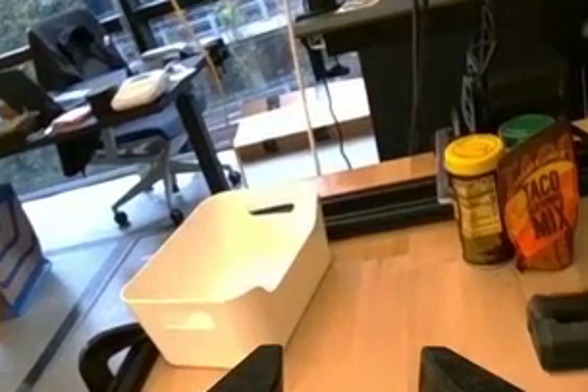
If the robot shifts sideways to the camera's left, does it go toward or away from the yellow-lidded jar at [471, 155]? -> away from
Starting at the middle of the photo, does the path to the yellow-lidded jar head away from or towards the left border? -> away from
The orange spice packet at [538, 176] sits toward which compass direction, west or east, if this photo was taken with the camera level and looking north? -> east
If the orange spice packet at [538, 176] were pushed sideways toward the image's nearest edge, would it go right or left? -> right
